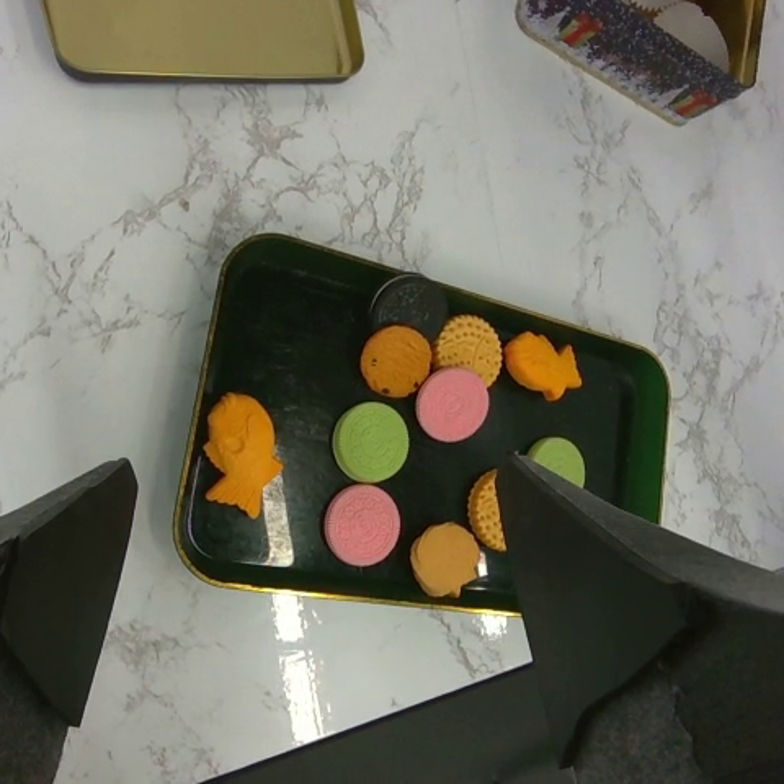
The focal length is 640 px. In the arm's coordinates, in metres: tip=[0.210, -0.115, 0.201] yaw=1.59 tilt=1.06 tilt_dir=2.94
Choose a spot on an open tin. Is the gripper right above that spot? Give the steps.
Open tin: pixel (613, 67)
Where the gripper would land: (188, 479)
Gap right in the picture ≈ 0.293 m
Gap up in the picture ≈ 0.288 m
Picture right, in the arm's axes = (cos(yaw), sin(yaw)) = (cos(1.59), sin(1.59)) = (-0.019, 1.000)
Picture up, in the arm's axes = (-sin(yaw), cos(yaw)) = (-1.000, -0.019)
Move = gap right · picture right + gap up · picture up = 0.293 · (-0.019, 1.000) + 0.288 · (-1.000, -0.019) = (-0.294, 0.288) m
Target = tip + move = (0.210, -0.115) + (-0.294, 0.288) = (-0.084, 0.173) m
Distance to move = √((-0.294)² + 0.288²) = 0.412 m
Lined up (within 0.02 m)? 0.412 ≥ 0.02, so no
